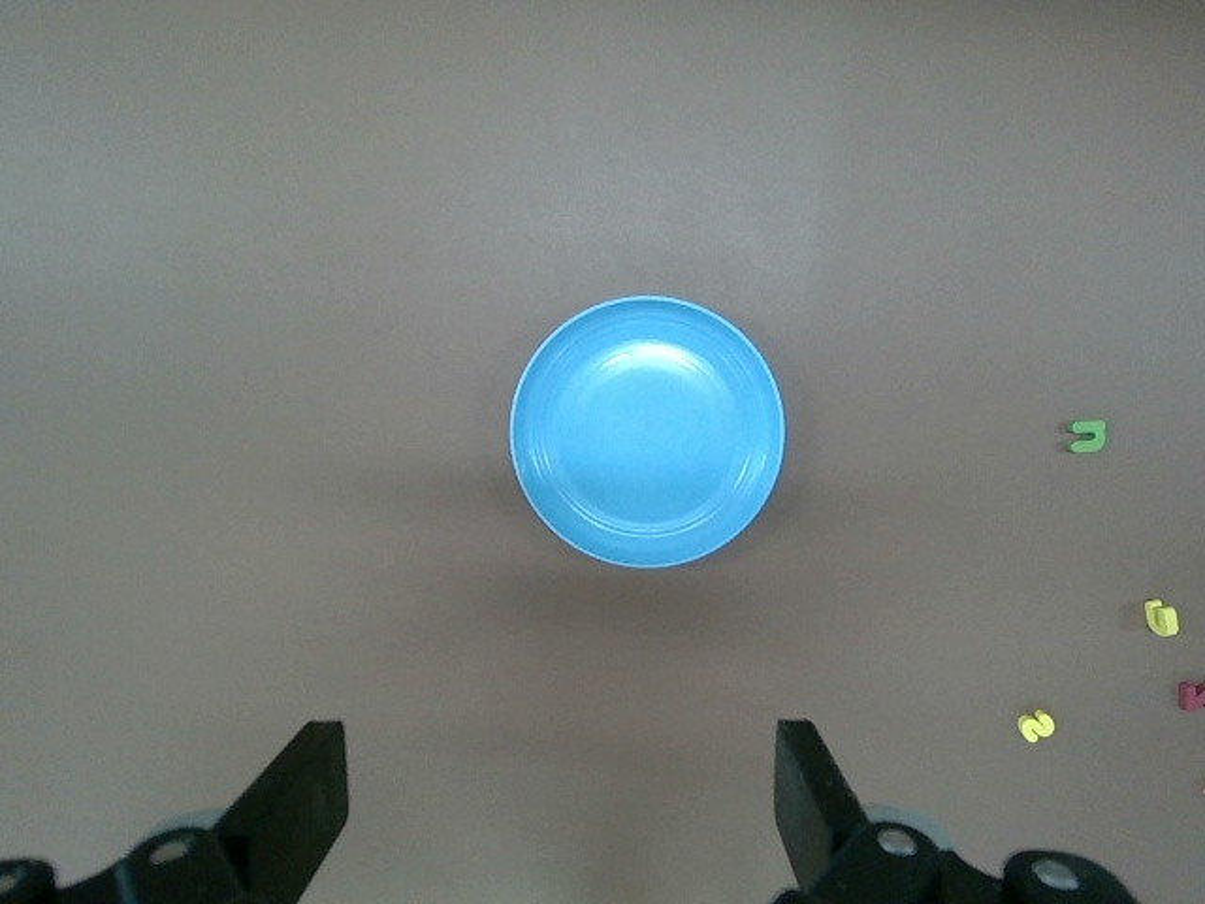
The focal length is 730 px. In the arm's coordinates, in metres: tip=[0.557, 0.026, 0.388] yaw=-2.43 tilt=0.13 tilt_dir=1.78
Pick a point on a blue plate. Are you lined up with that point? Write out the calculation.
Blue plate: at (648, 432)
Where the gripper would land: (626, 441)
Offset right in the image: about 0.017 m
Offset up in the image: about 0.007 m
Image right, in the arm's axes = (cos(yaw), sin(yaw)) = (cos(-2.43), sin(-2.43)) = (-0.757, -0.653)
Image up, in the arm's axes = (-sin(yaw), cos(yaw)) = (0.653, -0.757)
Move = offset right * image right + offset up * image up = 0.017 * (-0.757, -0.653) + 0.007 * (0.653, -0.757) = (-0.008, -0.016) m
Target = tip + move = (0.557, 0.026) + (-0.008, -0.016) = (0.549, 0.010) m
Distance to move = sqrt((-0.008)^2 + (-0.016)^2) = 0.018 m
Lined up (within 0.02 m)? 0.018 < 0.02, so yes
